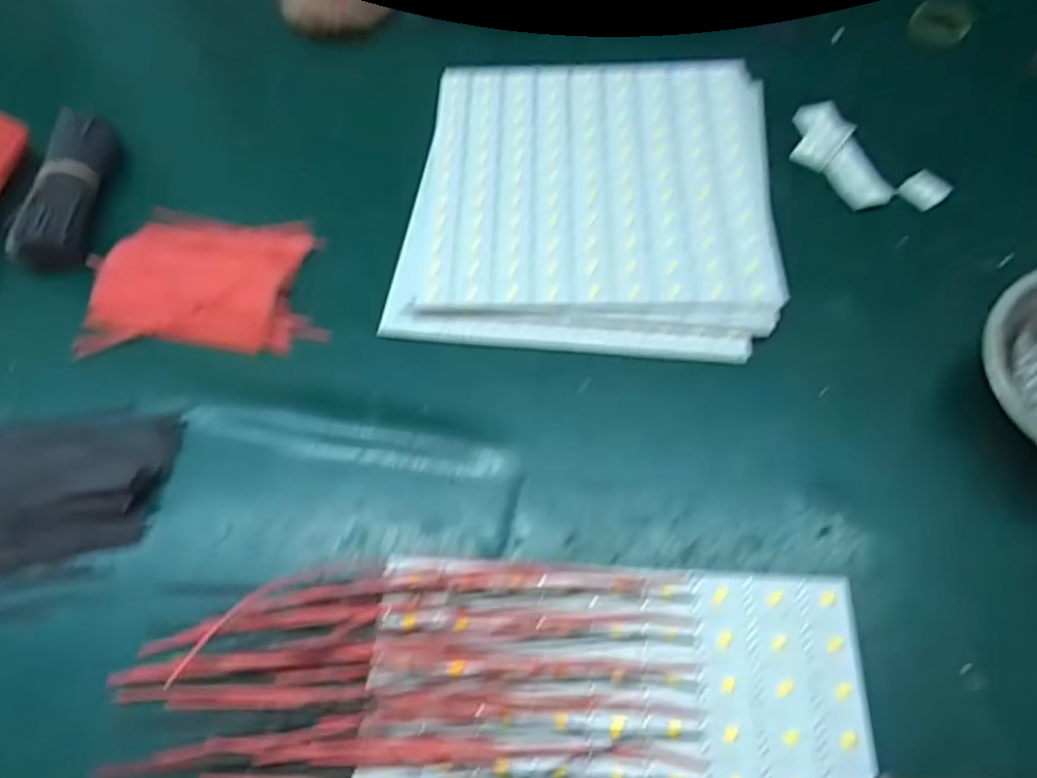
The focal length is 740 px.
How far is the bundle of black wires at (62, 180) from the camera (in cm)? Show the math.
Edge pixels: (90, 116), (37, 272)
Physical size ~ 10.9 cm
Apparent size = sqrt((90 - 37)**2 + (272 - 116)**2) = 165 px
Depth = focal length * physical size / apparent size = 740 * 10.9 / 165 = 48.9 cm
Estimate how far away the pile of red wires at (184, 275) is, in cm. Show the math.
Edge pixels: (74, 342), (326, 336)
Physical size ~ 15.6 cm
Apparent size = sqrt((326 - 74)**2 + (342 - 336)**2) = 252 px
Depth = focal length * physical size / apparent size = 740 * 15.6 / 252 = 45.8 cm
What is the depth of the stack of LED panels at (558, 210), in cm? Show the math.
Edge pixels: (385, 297), (789, 297)
Physical size ~ 26.0 cm
Apparent size = 789 - 385 = 404 px
Depth = focal length * physical size / apparent size = 740 * 26.0 / 404 = 47.6 cm
